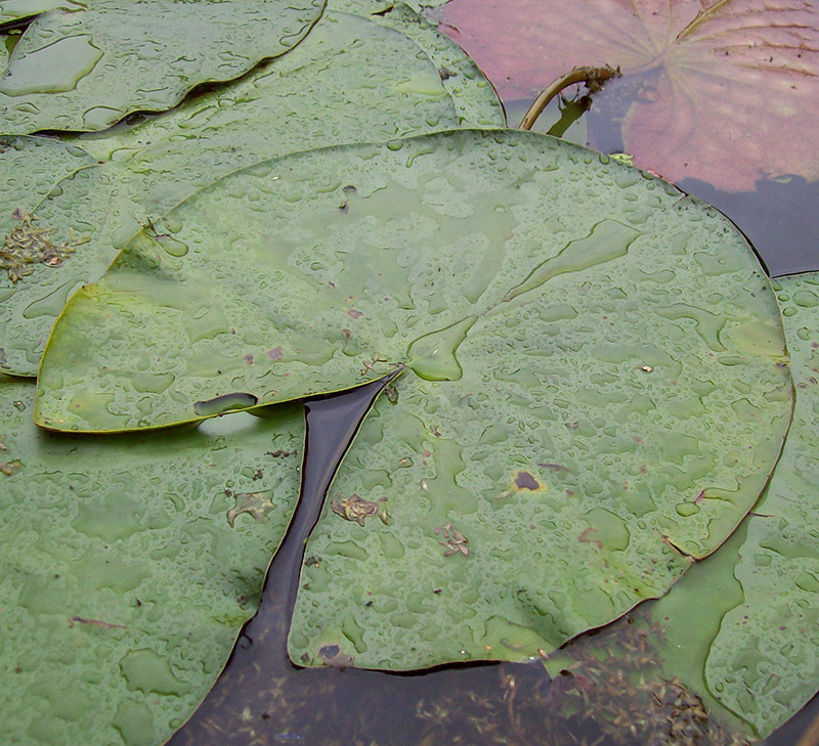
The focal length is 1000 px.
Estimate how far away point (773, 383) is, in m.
0.30
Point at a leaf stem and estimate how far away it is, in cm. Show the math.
Position in the image: (565, 82)
Edges: (518, 127), (618, 68)
Span in pixels = sqrt((618 - 518)^2 + (127 - 68)^2) = 116 px
Actual span: about 4.6 cm
Depth = focal length * actual span / span in pixels = 1000 * 4.6 / 116 = 39.7 cm
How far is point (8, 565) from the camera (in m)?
0.27
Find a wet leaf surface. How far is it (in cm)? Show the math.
Position in the image: (478, 377)
Edges: (84, 290), (775, 448)
Span in pixels = sqrt((775 - 84)^2 + (448 - 290)^2) = 709 px
Actual span: about 21.5 cm
Depth = focal length * actual span / span in pixels = 1000 * 21.5 / 709 = 30.3 cm
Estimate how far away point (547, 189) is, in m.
0.34
